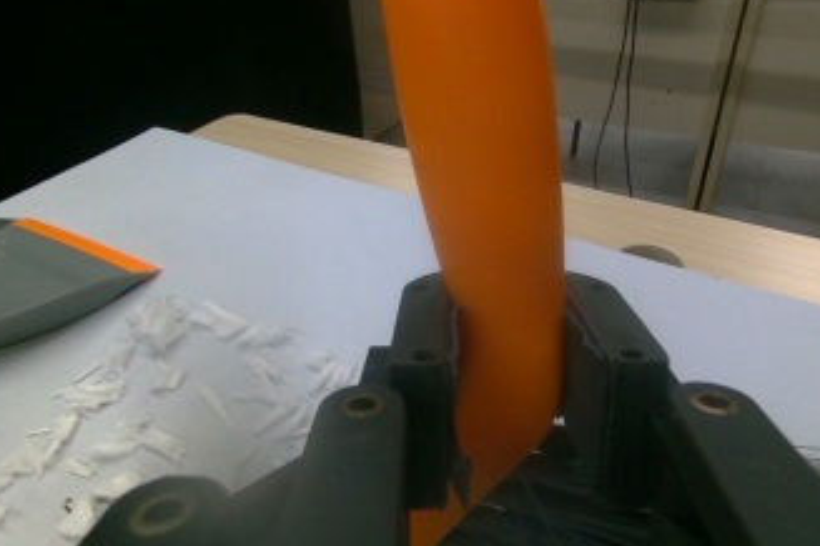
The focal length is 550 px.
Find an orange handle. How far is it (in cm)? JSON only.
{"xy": [465, 28], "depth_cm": 7.5}
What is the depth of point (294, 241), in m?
0.416
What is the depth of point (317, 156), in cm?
55.9
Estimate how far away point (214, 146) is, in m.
0.554
